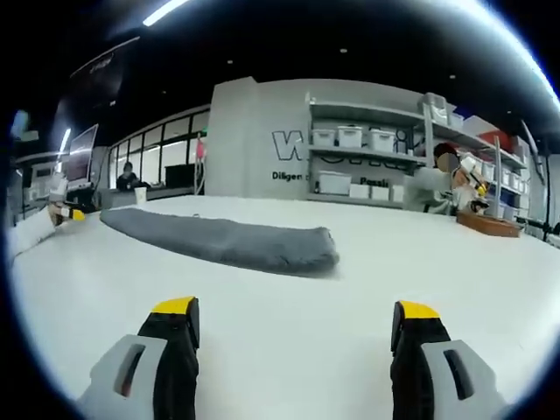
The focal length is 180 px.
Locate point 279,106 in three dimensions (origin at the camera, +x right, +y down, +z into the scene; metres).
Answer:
(-0.166, -1.743, 2.500)

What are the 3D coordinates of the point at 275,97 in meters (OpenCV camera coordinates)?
(-0.239, -1.913, 2.476)

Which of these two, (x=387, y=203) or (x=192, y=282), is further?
(x=387, y=203)

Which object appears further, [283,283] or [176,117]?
[176,117]

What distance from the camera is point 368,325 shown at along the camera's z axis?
0.414 ft

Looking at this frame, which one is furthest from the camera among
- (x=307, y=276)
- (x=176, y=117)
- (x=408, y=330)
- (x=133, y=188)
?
(x=176, y=117)

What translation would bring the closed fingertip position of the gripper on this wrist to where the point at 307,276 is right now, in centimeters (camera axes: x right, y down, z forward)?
(0.9, 1.4, 8.3)

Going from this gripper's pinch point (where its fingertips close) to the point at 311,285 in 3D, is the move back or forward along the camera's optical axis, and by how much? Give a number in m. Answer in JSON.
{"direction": "forward", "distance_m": 0.066}

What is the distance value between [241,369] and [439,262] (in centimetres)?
32.3

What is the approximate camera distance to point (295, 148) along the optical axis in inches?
102.12

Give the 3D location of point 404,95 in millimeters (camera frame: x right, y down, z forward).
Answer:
(1850, -1985, 2072)

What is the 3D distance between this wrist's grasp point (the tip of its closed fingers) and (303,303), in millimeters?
41

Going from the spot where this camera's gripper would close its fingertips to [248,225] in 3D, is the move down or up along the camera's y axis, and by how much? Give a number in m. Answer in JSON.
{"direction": "up", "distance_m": 0.043}

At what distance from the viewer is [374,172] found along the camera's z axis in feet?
7.908

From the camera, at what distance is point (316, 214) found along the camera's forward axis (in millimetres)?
622

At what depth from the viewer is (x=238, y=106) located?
249.4 cm

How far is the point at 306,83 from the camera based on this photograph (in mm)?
2360

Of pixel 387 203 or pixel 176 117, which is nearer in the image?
pixel 387 203

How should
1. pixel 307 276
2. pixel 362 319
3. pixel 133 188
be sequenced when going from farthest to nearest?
pixel 133 188, pixel 307 276, pixel 362 319

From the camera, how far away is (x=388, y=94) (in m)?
2.130

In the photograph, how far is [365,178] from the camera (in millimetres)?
2461

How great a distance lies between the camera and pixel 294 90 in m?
2.414

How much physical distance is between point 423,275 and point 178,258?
1.155 feet

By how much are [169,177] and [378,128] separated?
423.0 centimetres

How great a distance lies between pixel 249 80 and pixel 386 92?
7.244 ft

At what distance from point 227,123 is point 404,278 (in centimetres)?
309.7

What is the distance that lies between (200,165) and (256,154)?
0.918m
